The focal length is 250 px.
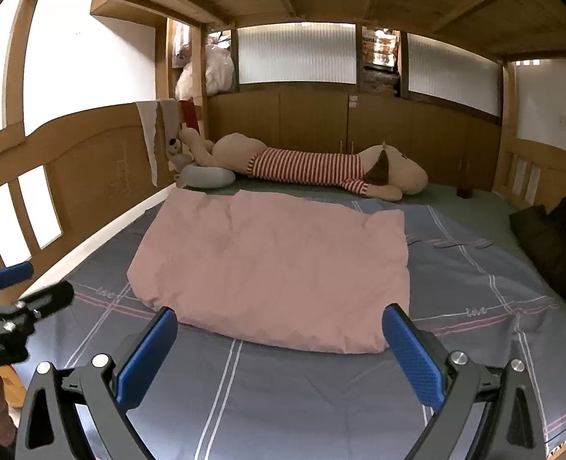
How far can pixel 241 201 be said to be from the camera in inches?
21.01

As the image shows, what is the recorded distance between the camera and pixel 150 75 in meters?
2.068

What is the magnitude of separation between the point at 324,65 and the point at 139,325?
145.6 cm

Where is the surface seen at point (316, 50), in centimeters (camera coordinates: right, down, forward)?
(19.4, -102.7, 112.4)

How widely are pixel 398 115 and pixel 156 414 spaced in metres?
1.518

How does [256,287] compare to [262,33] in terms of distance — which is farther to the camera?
[262,33]

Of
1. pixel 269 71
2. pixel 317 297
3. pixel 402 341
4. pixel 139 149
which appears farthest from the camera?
pixel 269 71

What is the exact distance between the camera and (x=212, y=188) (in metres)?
1.099

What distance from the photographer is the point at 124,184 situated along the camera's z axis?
80.6cm

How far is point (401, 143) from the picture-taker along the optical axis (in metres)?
1.211

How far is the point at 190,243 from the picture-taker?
1.509 feet

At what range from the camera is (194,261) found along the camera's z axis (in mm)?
426

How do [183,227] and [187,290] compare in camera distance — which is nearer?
[187,290]

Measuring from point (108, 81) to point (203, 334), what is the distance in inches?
97.10

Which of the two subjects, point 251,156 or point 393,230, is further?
point 251,156

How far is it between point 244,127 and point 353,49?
800 millimetres

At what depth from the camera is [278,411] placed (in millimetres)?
273

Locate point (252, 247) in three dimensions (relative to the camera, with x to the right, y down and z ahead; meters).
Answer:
(-0.055, 0.031, 0.440)

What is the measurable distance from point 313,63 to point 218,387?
1491 mm

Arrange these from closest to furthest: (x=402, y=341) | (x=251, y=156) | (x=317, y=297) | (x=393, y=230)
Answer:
1. (x=402, y=341)
2. (x=317, y=297)
3. (x=393, y=230)
4. (x=251, y=156)

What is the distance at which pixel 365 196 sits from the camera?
98.8 centimetres

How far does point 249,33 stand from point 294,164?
92.6 centimetres

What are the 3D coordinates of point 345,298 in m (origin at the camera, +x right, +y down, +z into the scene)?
(0.101, 0.110, 0.376)
